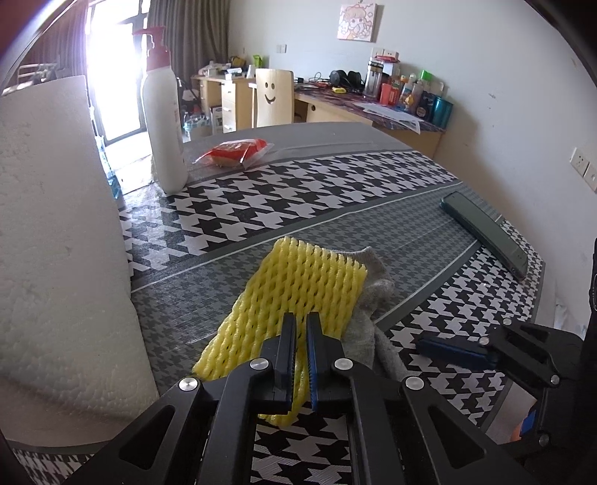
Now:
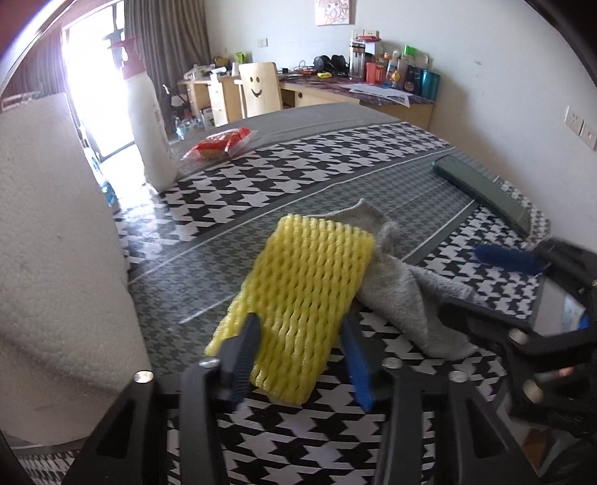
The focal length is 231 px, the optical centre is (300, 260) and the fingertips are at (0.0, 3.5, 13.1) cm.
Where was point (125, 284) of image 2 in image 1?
[129, 294]
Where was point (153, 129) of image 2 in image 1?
[170, 128]
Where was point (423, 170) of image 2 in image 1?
[431, 205]
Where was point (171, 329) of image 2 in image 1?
[178, 348]
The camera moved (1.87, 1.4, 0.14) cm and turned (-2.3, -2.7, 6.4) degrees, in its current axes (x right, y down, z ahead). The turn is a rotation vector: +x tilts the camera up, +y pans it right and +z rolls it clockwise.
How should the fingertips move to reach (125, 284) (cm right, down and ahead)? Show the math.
In image 1: (129, 294)
Lens distortion: too large to triangulate
Depth: about 14.0 cm
Right of the camera: about -13.6 cm
Down from the camera: about 1.9 cm
From the fingertips = (right, down, depth) - fingertips = (-13.6, 1.9, 14.0) - (0.0, 3.5, 13.1) = (-13.6, -1.6, 0.9) cm
Is that point where the fingertips would close? no
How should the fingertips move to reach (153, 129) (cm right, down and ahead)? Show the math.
In image 1: (170, 128)
Lens distortion: too large to triangulate
Depth: about 17.5 cm
Right of the camera: about -15.3 cm
Down from the camera: about -13.7 cm
From the fingertips = (right, down, depth) - fingertips = (-15.3, -13.7, 17.5) - (0.0, 3.5, 13.1) = (-15.3, -17.2, 4.4) cm
Is that point where the fingertips would close? no
